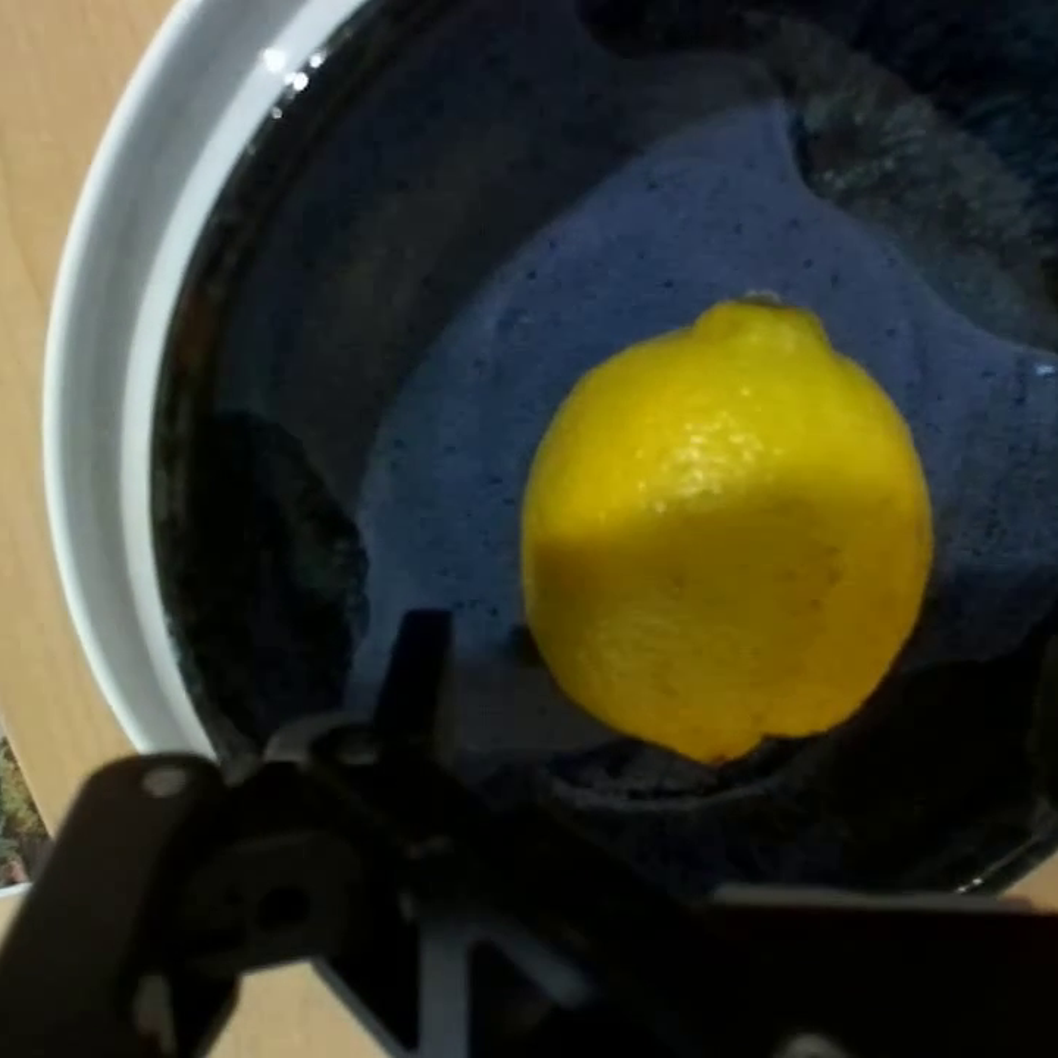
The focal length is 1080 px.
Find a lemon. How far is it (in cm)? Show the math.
Position in the image: (728, 519)
Endpoints: (630, 348), (816, 732)
Apparent span = sqrt((816 - 630)^2 + (732 - 348)^2) = 427 px
Physical span: about 7.2 cm
Distance = focal length * physical span / apparent span = 1080 * 7.2 / 427 = 18.2 cm
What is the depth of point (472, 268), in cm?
18.4
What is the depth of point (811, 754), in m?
0.23
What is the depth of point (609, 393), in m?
0.18
